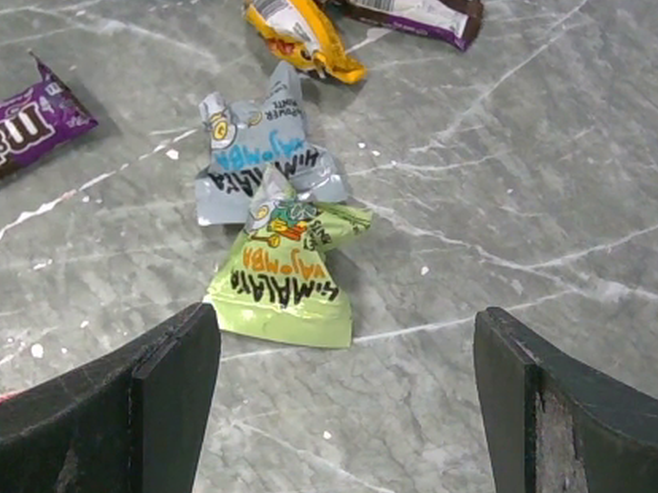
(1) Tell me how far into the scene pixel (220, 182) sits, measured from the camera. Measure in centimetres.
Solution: 38.4 centimetres
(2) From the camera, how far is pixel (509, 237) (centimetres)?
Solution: 37.0 centimetres
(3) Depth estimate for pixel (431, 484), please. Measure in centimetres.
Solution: 32.0 centimetres
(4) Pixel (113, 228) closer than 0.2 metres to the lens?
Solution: no
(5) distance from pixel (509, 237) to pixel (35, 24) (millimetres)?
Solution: 365 millimetres
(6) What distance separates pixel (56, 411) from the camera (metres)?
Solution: 0.083 metres
